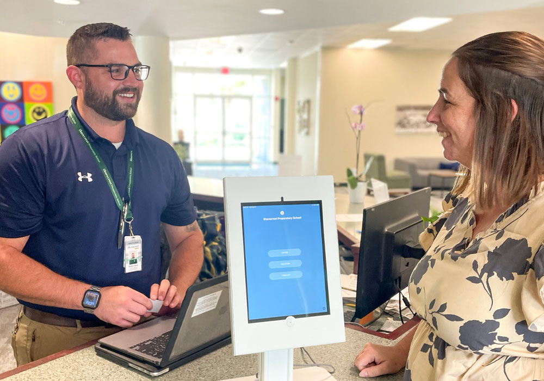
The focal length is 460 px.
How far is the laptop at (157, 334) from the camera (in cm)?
120.2
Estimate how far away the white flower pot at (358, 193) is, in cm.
393.9
